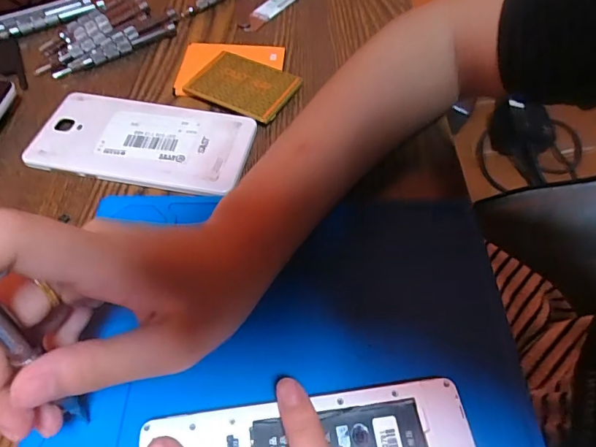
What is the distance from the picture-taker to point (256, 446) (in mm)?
182

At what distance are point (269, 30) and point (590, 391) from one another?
1.303 ft

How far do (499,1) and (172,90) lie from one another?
23.1 cm

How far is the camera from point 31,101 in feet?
1.065

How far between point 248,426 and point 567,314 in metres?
0.473

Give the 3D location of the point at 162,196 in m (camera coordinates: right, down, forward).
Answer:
(-0.084, -0.017, 0.266)

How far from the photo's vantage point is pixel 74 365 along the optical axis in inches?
5.77

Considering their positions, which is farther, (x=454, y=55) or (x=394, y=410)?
(x=454, y=55)

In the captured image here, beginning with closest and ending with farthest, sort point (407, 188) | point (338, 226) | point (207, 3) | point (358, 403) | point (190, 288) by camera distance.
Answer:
1. point (190, 288)
2. point (358, 403)
3. point (338, 226)
4. point (407, 188)
5. point (207, 3)

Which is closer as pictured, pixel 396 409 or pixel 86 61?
pixel 396 409

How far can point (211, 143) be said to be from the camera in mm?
287

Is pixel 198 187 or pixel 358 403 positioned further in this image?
pixel 198 187

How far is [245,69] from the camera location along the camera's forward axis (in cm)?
33.3

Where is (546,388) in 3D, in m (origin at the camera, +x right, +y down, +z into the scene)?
(0.242, 0.161, 0.415)

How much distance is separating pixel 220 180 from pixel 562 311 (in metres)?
0.457

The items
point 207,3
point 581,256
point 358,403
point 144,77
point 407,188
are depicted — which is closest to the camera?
point 358,403

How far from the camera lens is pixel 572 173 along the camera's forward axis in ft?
2.242

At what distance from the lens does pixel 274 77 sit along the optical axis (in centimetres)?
32.7

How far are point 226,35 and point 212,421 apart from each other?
12.39 inches

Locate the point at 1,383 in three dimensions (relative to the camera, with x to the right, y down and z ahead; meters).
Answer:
(-0.098, 0.053, 0.141)

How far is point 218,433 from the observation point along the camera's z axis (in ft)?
0.600

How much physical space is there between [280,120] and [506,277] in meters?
0.339

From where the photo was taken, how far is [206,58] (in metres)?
0.341
